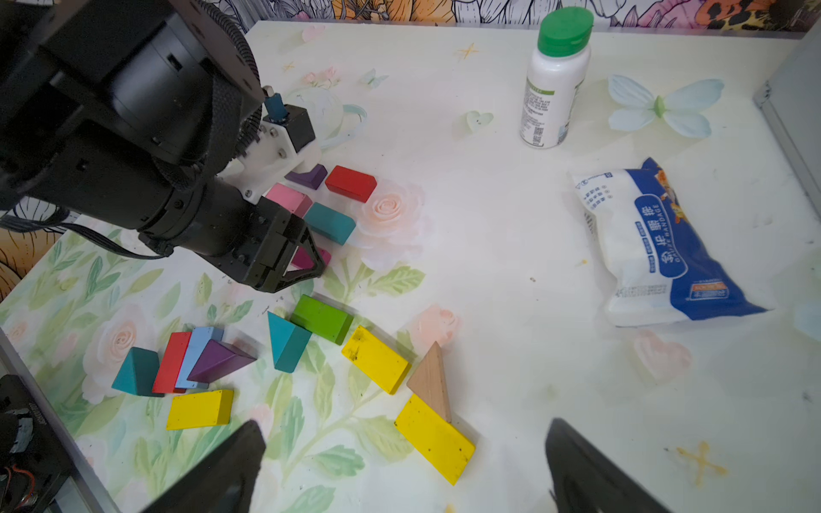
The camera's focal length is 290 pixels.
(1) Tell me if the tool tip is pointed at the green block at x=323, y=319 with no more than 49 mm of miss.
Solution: No
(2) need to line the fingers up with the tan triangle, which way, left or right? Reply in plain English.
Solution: I'd say right.
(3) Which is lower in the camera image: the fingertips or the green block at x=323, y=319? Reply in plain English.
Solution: In the camera image, the fingertips appear lower than the green block at x=323, y=319.
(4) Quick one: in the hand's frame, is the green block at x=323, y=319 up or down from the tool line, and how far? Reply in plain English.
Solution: Go 82 mm down.
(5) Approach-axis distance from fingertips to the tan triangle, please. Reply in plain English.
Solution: 100 mm forward.
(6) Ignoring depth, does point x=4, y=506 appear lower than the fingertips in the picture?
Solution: Yes.
